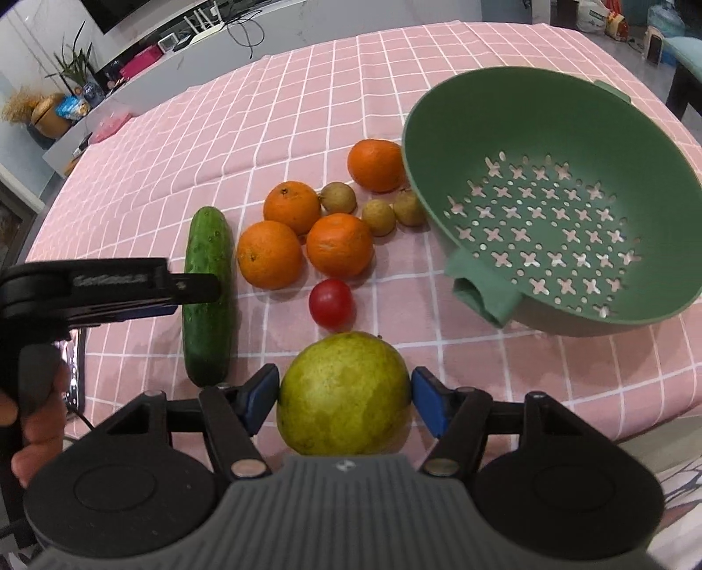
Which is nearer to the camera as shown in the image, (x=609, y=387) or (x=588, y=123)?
(x=609, y=387)

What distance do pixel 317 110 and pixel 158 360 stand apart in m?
0.313

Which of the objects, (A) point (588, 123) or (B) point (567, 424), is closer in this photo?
(B) point (567, 424)

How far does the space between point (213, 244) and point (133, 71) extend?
2110mm

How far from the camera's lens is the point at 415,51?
14.32 inches

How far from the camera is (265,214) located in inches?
9.45

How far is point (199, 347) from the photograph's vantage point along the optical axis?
0.197m

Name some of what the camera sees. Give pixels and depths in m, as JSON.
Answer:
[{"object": "cucumber", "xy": [208, 336], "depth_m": 0.200}, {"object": "green colander", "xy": [566, 211], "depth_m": 0.206}, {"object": "big yellow-green pear", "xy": [345, 393], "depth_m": 0.116}, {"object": "red tomato", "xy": [330, 304], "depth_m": 0.201}]

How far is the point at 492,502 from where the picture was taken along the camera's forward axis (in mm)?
44

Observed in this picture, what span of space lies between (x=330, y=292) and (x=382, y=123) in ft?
0.655

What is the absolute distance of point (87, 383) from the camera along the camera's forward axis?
25.2 centimetres

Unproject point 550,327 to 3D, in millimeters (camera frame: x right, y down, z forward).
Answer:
(96, 15, 134)

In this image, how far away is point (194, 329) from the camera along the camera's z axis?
0.662 feet

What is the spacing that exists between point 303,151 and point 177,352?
0.728 feet

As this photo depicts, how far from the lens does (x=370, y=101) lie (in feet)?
1.048

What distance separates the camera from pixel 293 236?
0.220m

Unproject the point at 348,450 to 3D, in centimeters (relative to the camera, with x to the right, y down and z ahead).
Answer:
(0.0, 5.8, 11.2)

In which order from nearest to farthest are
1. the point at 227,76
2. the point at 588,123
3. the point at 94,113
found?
1. the point at 588,123
2. the point at 227,76
3. the point at 94,113
